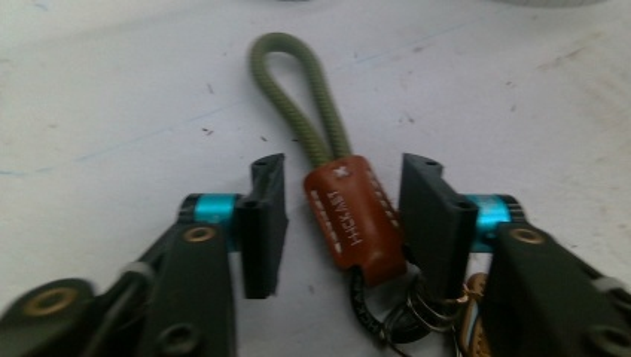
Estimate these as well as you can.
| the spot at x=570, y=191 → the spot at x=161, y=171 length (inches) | 5.9 |
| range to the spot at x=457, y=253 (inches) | 2.7 |
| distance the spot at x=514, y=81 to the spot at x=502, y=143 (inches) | 1.4 |
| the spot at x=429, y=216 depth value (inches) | 3.0 |
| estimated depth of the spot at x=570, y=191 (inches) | 4.7 |
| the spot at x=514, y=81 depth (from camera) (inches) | 5.7 |
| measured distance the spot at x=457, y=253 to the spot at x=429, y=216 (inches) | 0.4 |
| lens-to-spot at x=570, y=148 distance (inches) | 5.1 |
